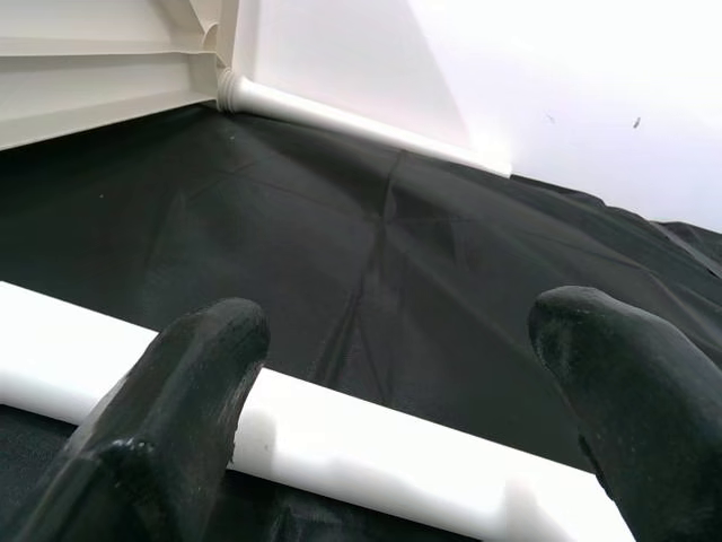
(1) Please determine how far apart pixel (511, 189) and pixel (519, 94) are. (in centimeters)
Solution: about 15.0 cm
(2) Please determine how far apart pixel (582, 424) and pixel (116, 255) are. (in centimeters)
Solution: about 20.3 cm
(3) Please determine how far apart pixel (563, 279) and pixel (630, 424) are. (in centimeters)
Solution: about 25.8 cm
